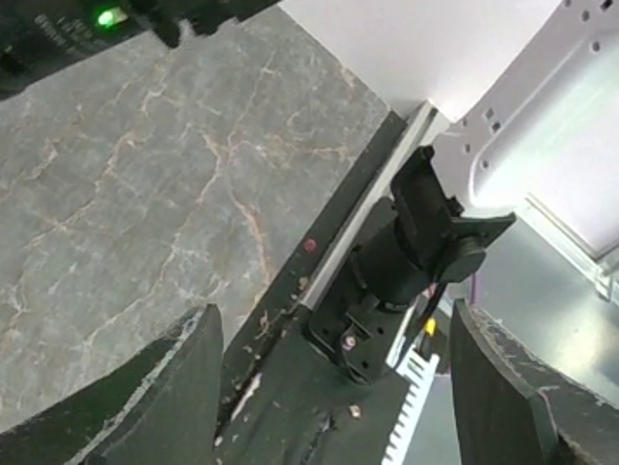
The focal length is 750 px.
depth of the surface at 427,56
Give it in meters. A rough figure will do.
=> 0.83 meters.
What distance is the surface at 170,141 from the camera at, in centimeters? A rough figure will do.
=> 61 centimeters.
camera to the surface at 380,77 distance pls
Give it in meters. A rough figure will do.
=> 0.86 meters.
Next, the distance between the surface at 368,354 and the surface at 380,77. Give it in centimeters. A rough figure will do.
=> 39 centimeters.
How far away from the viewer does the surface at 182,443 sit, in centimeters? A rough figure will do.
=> 11 centimeters.
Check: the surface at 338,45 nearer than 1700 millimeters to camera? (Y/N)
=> Y.
